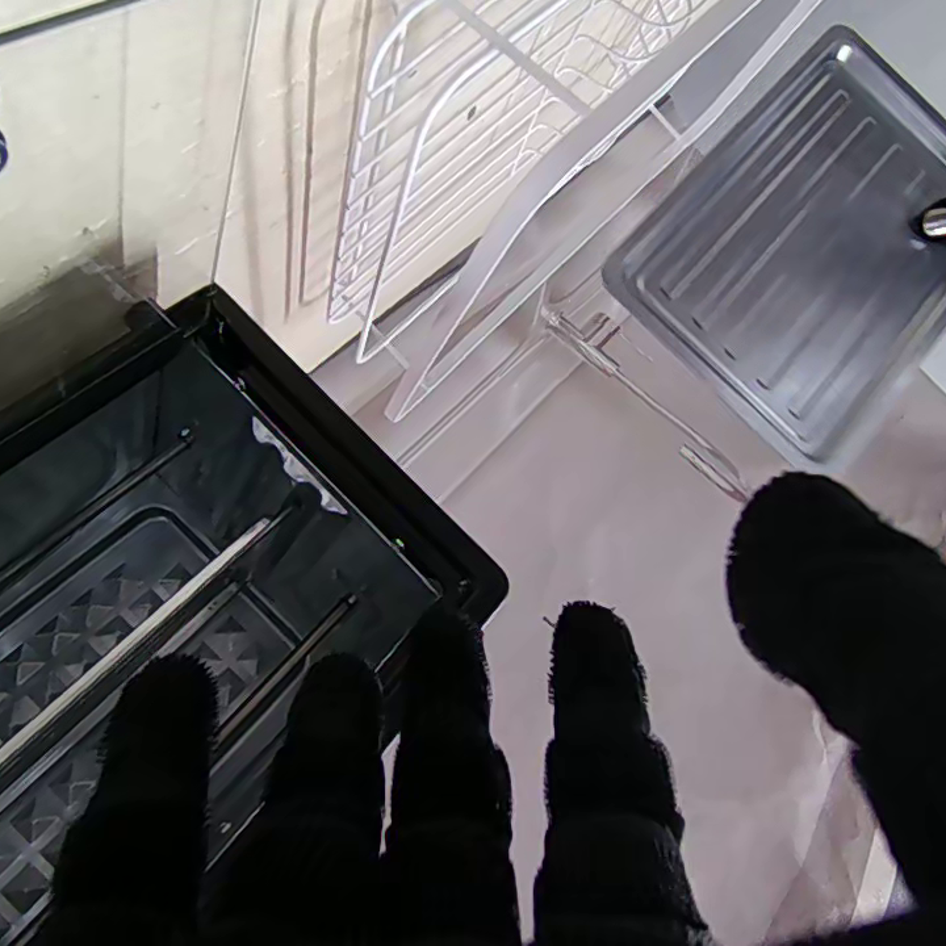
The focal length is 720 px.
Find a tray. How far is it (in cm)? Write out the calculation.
Position in the image: (796, 250)
Endpoints: (714, 147), (928, 347)
Apparent size = √((928 − 714)² + (347 − 147)²) = 293 px
True size ≈ 16.5 cm
Depth = focal length × true size ÷ apparent size = 720 × 16.5 ÷ 293 = 40.5 cm
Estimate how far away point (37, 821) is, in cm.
33.5
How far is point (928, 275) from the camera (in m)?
0.409
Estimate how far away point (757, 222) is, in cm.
40.3
